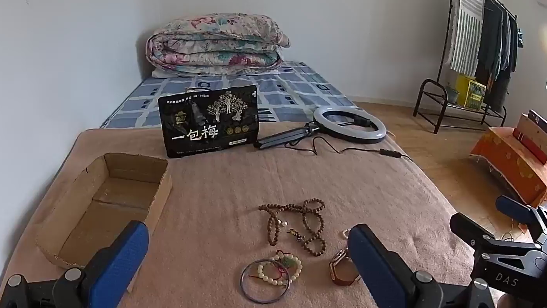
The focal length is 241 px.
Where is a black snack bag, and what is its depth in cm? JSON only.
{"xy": [209, 120], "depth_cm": 55.9}
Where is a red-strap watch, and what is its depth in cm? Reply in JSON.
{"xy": [342, 270], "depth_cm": 32.3}
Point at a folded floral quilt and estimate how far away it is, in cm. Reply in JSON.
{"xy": [217, 44], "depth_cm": 112.9}
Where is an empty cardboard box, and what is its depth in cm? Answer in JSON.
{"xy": [108, 206], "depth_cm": 40.6}
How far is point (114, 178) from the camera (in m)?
0.47
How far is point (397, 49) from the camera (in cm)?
162.8
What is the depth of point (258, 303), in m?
0.28
